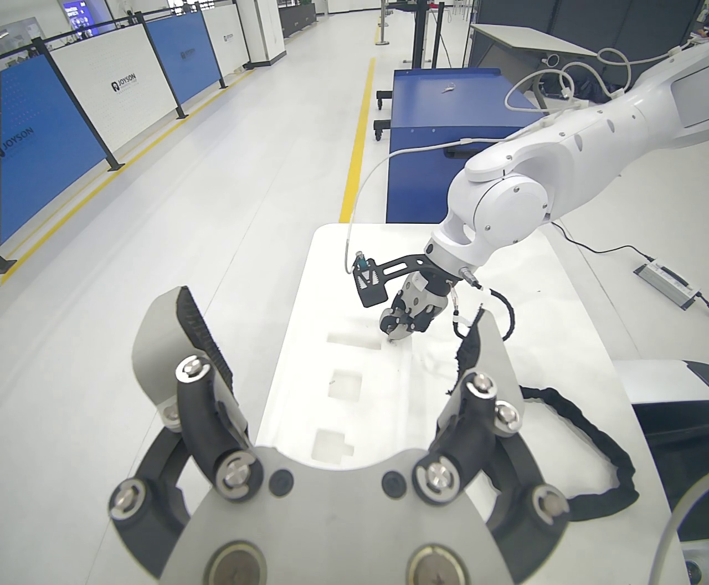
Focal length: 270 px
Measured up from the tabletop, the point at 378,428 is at 3.1 centimetres.
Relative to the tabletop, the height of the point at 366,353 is 2.8 centimetres.
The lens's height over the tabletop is 44.3 centimetres.
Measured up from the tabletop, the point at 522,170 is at 30.5 centimetres.
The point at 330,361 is 2.7 centimetres above the tabletop.
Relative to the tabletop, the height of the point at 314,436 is 3.0 centimetres.
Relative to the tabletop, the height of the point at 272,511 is 37.4 centimetres.
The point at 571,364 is 0.0 centimetres above the tabletop.
